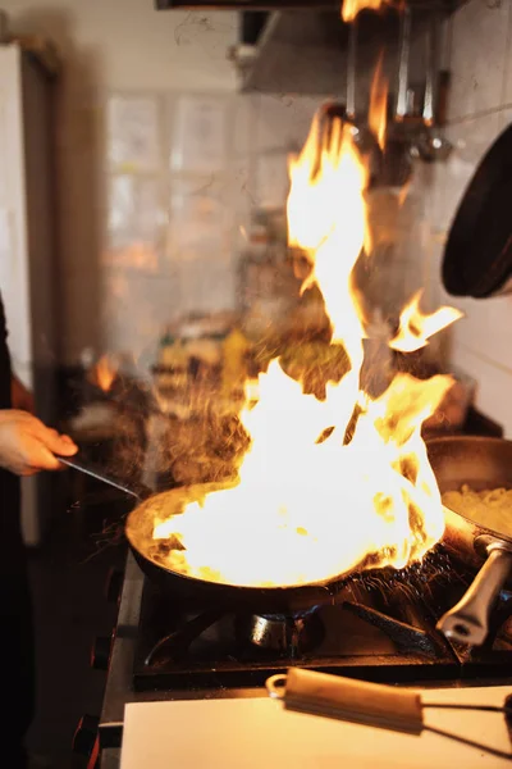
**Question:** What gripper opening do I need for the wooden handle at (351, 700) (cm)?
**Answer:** 3.1 cm.

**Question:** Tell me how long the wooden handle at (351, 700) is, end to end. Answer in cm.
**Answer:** 12.5 cm.

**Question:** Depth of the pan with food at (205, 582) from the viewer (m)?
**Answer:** 0.944 m.

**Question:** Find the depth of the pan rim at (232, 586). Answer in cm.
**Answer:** 94.1 cm.

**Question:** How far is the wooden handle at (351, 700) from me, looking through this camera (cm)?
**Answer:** 80.8 cm.

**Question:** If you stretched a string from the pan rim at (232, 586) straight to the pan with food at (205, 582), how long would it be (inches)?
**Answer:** 1.0 in.

